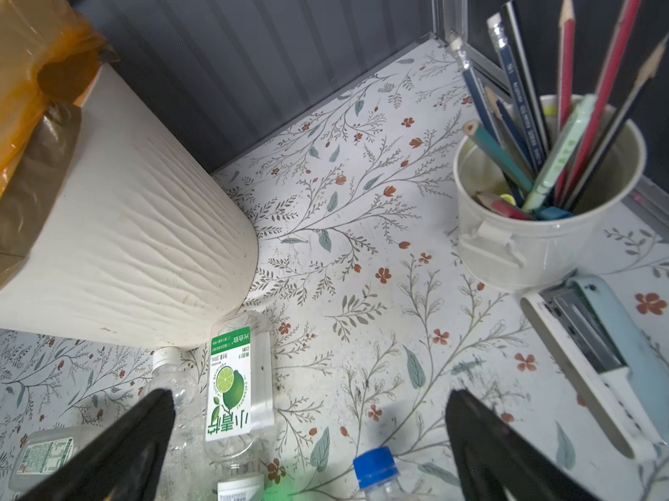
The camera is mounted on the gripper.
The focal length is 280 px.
If this shot were displayed mirrored, like a selfie preview, is the stapler near [609, 355] on the right or left of the lime-labelled bottle near [234, 381]?
=> left
If the stapler near [609, 355] were in the middle of the frame, which direction, right or left, would the camera turn to put the lime-labelled bottle near [234, 381] there instead?
=> left
Were the two exactly the same model, which would appear tinier in this gripper's view, the stapler near [609, 355] or the lime-labelled bottle near [234, 381]?
=> the lime-labelled bottle
To touch the lime-labelled bottle near [234, 381], would the camera have to travel farther than the stapler near [609, 355] is from it?
=> yes
